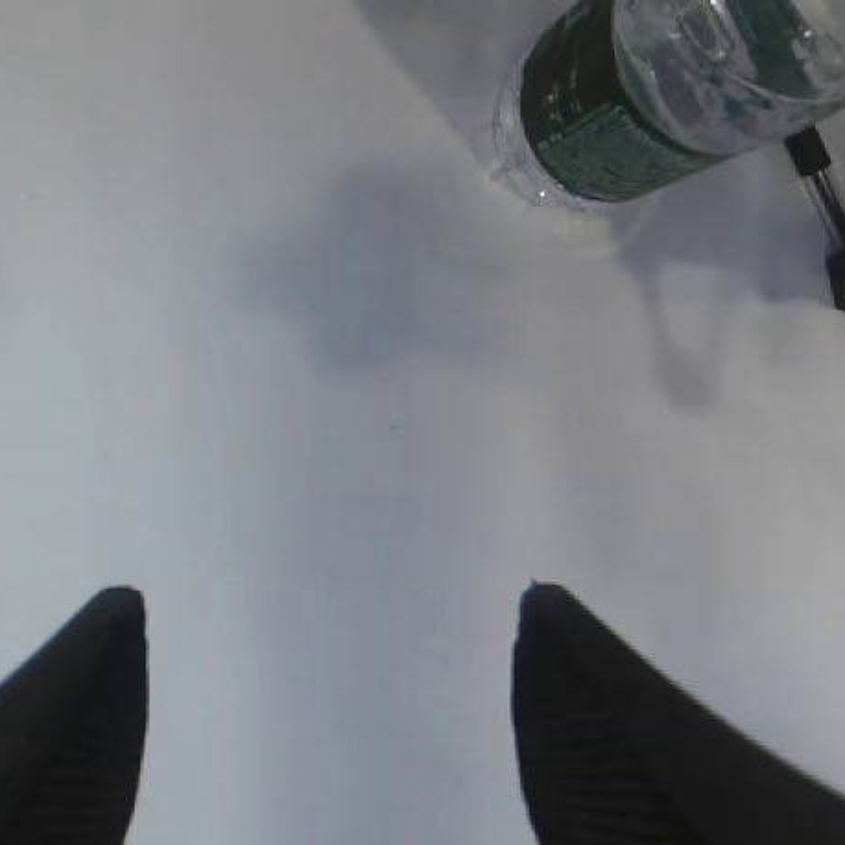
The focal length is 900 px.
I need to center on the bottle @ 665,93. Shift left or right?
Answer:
Right, I think.
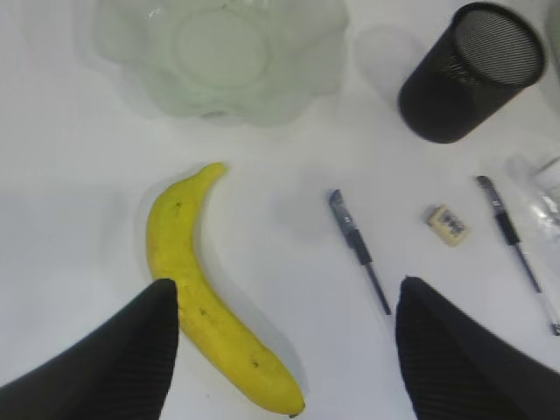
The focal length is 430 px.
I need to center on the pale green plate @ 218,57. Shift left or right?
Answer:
Left, I think.
